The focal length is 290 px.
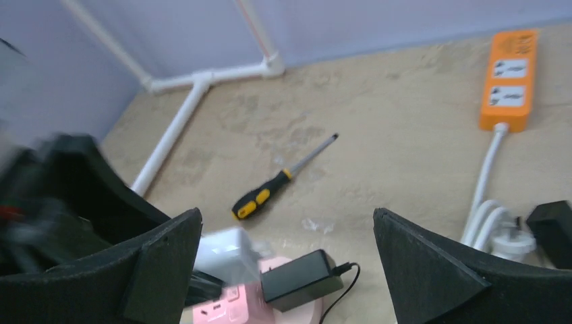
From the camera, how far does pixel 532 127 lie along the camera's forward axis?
351 millimetres

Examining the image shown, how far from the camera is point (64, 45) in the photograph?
0.694m

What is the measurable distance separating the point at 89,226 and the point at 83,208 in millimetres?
13

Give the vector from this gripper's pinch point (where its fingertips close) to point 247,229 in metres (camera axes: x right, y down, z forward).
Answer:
(-0.061, 0.064, 0.273)

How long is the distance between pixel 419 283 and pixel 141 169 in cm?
62.3

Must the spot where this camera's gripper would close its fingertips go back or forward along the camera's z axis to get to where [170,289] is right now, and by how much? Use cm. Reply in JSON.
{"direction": "back", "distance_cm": 3.9}

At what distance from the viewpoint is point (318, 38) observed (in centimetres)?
59.1

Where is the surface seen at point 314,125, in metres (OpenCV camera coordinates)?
(0.039, -0.069, 0.491)

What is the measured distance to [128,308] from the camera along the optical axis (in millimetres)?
81

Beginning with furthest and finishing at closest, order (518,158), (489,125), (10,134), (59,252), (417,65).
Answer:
(10,134) → (417,65) → (489,125) → (518,158) → (59,252)

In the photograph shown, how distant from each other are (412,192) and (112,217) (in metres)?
0.317

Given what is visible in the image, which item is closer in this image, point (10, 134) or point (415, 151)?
point (415, 151)

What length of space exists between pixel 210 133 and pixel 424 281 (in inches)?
21.44

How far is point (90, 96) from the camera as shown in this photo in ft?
2.442

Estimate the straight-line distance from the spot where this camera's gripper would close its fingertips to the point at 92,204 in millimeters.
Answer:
124

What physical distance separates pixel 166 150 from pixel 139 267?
541 millimetres

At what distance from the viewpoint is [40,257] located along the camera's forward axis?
122 millimetres

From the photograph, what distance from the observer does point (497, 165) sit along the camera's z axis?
342 millimetres

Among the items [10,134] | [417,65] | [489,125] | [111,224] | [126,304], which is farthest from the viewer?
[10,134]

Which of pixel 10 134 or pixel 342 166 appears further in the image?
pixel 10 134

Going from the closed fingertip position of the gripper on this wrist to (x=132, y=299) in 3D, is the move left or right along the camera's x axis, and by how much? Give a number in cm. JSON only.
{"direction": "left", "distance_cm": 4.3}

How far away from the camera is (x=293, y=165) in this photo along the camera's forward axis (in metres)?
0.459

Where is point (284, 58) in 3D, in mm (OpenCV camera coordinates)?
(-14, -235, 638)

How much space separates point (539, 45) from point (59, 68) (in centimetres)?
94.7

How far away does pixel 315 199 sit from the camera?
0.408 metres

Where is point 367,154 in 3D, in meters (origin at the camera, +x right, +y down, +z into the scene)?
(0.108, -0.016, 0.418)

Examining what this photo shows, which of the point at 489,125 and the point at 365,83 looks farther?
the point at 365,83
